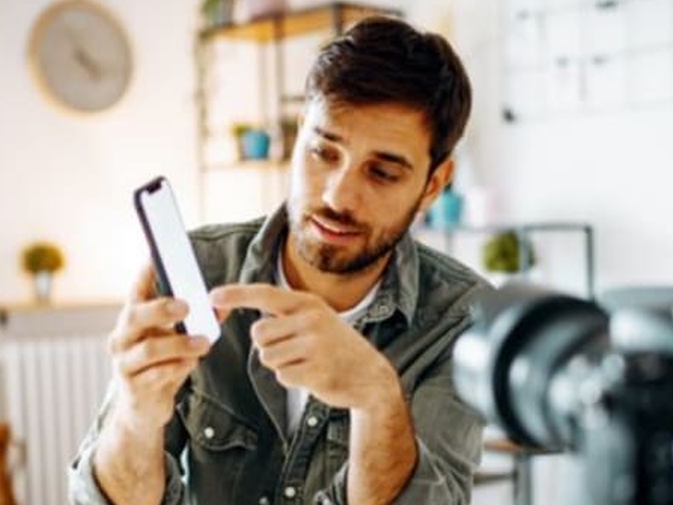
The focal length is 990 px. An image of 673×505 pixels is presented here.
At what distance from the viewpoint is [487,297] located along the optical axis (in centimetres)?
64

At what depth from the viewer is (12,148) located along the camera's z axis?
3.25 m

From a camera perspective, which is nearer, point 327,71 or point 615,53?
point 327,71

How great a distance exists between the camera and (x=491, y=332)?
2.02ft

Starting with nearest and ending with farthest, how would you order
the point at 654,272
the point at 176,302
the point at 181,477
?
the point at 176,302, the point at 181,477, the point at 654,272

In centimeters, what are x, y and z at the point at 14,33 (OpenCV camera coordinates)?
(-104, -71, 325)

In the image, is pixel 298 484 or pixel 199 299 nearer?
pixel 199 299

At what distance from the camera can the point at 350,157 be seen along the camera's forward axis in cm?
120

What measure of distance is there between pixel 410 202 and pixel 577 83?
1631mm

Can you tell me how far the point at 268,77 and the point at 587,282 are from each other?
5.12 feet

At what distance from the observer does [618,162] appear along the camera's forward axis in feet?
8.64

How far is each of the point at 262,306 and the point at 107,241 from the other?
265 cm

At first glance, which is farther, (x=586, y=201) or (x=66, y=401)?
(x=66, y=401)

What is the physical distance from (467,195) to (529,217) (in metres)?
0.19

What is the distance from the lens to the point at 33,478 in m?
3.20

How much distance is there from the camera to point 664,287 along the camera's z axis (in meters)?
2.23

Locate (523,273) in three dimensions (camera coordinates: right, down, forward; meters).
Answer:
(0.52, 0.06, 2.72)

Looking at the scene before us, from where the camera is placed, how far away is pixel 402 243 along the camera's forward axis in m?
1.31

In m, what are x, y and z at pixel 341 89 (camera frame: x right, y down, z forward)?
(0.01, -0.20, 1.20)

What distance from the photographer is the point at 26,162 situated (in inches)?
129

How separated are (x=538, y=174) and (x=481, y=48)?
437 mm

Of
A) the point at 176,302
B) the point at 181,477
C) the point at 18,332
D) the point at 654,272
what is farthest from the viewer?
the point at 18,332

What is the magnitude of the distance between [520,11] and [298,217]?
1.84 m
